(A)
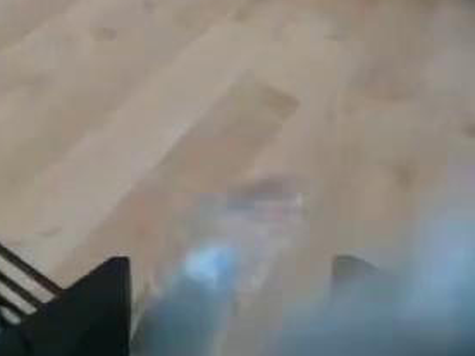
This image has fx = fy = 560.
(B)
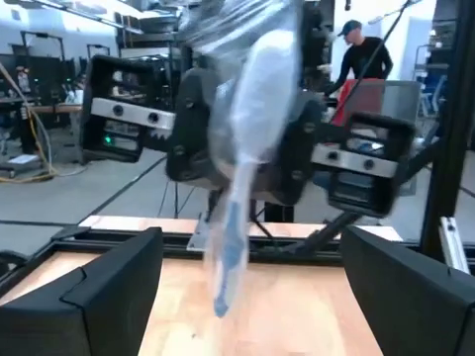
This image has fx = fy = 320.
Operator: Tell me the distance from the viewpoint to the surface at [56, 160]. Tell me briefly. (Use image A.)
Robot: Close to 32.4 centimetres.
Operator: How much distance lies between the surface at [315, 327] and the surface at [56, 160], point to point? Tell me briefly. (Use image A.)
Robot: 17.5 centimetres
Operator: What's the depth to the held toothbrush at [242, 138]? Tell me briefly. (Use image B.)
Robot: It's roughly 10.8 centimetres from the lens.
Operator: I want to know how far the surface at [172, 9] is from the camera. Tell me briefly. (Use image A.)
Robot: 44.5 centimetres, roughly.
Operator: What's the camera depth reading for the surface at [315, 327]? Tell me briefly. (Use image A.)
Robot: I'd estimate 29.6 centimetres.
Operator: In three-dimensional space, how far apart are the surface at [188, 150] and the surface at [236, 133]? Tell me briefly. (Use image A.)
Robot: Around 3.8 centimetres, point to point.
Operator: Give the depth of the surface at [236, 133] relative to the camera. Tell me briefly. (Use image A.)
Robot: I'd estimate 37.2 centimetres.
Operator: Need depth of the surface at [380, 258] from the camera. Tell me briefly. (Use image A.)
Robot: It's about 33.6 centimetres away.
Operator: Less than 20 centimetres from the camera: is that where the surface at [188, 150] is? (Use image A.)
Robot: No.
